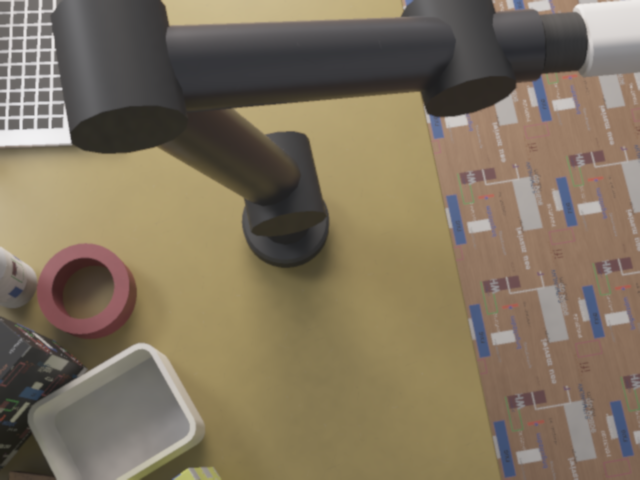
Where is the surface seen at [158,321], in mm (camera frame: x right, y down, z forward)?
(-202, 102, 1122)

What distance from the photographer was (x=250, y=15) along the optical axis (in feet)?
4.01

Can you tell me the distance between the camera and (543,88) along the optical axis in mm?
1978

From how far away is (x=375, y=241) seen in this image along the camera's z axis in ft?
3.76

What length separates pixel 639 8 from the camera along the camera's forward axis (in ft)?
2.62

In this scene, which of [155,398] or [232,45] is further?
[155,398]

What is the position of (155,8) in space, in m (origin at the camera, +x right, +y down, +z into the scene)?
(-0.116, -0.164, 0.634)

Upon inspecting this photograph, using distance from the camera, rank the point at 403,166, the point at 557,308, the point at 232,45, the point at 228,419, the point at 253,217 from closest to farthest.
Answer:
the point at 232,45 < the point at 253,217 < the point at 228,419 < the point at 403,166 < the point at 557,308

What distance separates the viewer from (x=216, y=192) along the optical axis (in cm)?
116.3

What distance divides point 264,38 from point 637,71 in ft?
1.16

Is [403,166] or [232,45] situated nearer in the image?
[232,45]

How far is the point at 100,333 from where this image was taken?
3.581ft

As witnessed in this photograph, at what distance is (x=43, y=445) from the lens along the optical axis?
100.3cm

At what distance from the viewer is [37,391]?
3.277ft

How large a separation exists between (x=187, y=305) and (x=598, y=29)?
59.7cm

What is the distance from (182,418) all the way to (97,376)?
120mm

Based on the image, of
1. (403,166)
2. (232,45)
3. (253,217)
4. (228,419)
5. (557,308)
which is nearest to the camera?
(232,45)

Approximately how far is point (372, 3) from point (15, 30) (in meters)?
0.48

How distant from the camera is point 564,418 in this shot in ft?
5.92

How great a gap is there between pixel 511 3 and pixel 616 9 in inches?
50.59

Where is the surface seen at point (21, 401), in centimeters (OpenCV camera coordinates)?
(-32.5, 17.6, 97.5)

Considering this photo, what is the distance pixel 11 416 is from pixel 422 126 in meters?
0.62

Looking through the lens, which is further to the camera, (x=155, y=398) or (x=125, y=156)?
(x=125, y=156)
